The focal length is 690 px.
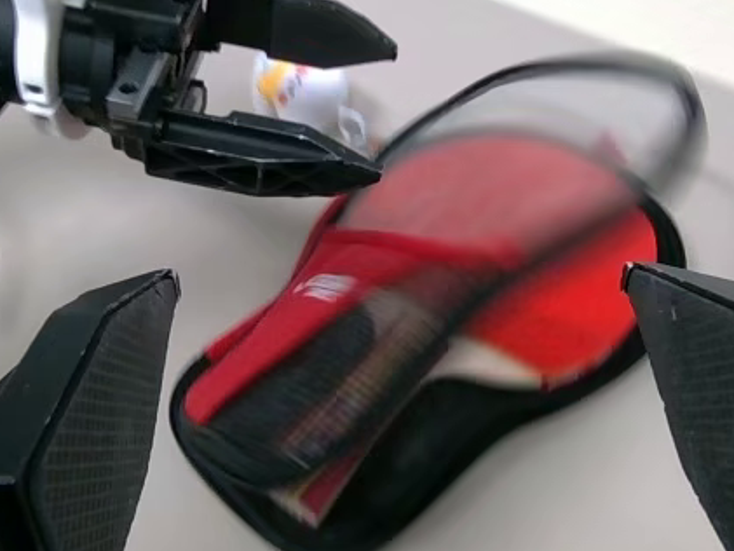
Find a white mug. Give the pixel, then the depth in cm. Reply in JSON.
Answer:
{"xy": [293, 84], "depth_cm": 39.0}

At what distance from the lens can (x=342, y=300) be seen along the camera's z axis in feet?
0.91

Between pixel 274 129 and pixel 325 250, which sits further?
pixel 325 250

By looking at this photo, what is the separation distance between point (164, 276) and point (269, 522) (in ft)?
0.63

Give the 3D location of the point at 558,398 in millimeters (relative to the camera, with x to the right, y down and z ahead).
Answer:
(82, 53, 302)

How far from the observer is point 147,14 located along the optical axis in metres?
0.21

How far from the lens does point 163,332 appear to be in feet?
0.32

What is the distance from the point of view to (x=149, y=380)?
9.1 cm

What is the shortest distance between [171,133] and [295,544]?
0.16m

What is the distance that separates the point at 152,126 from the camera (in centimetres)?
21.2

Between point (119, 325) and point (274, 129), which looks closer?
point (119, 325)

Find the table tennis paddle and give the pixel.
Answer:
[595,286]

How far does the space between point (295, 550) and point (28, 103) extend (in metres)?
0.19

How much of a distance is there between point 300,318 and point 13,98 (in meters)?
0.13

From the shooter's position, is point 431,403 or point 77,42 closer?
point 77,42

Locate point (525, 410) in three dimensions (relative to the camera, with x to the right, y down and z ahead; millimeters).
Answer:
(67, 57, 299)

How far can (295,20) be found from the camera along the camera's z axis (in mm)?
258

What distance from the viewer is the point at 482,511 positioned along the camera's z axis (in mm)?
272

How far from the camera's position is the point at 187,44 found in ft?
0.76

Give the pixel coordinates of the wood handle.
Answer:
(300, 487)
